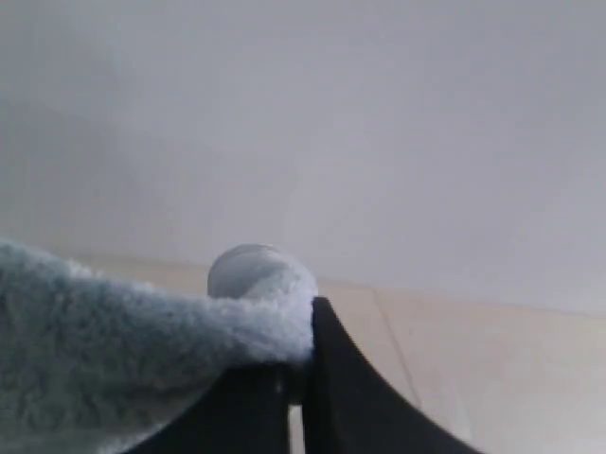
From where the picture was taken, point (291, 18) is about 329 mm away.
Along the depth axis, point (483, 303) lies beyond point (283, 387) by 627 mm.
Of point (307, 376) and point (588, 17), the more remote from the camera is point (588, 17).
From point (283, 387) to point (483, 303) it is 694 mm.
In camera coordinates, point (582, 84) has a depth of 418 mm.
